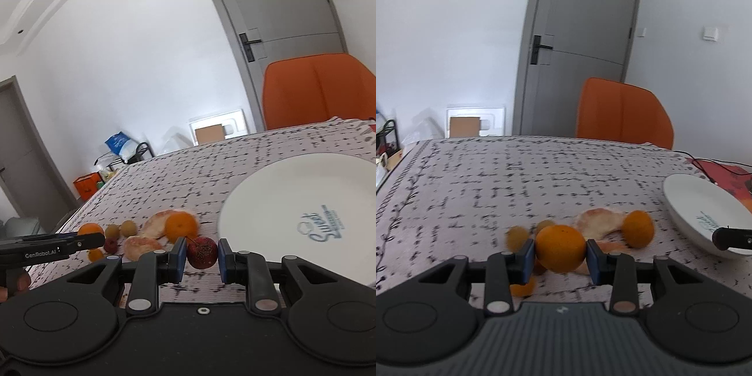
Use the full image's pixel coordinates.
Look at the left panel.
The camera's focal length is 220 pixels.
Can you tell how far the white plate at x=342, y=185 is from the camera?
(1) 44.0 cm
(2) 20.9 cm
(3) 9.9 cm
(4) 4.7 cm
2
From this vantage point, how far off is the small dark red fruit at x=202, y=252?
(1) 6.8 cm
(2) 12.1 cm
2
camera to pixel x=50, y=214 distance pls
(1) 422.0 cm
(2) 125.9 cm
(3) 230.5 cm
3
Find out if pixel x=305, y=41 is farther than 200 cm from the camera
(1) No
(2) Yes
1
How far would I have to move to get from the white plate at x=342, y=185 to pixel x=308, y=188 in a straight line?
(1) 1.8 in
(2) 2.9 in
1
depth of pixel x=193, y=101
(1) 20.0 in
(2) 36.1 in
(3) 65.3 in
3
